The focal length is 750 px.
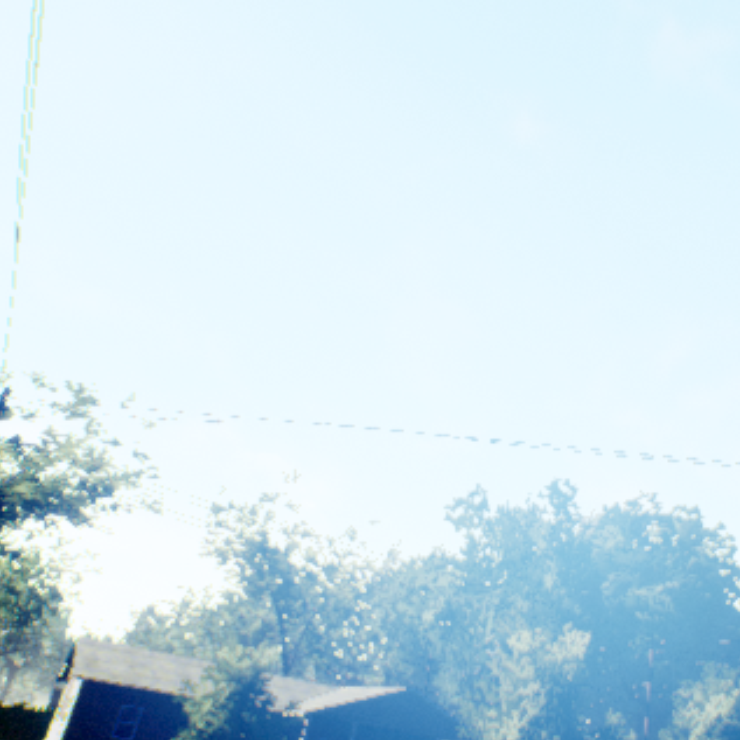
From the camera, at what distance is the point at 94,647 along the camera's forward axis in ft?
140

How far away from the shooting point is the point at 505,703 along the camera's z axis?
52.5 feet

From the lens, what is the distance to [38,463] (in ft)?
99.7

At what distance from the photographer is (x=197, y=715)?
2403 cm

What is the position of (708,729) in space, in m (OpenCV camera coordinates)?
(9.15, 9.82, 17.92)

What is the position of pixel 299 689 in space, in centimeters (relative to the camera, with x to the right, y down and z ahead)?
(-378, 1977, 4523)

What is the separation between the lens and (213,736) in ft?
76.1

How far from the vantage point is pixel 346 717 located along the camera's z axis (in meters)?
37.8

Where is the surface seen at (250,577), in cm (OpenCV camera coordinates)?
(-1022, 2013, 7170)

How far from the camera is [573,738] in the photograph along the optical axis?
1627cm

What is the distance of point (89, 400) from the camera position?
27916mm

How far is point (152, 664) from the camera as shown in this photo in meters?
42.7
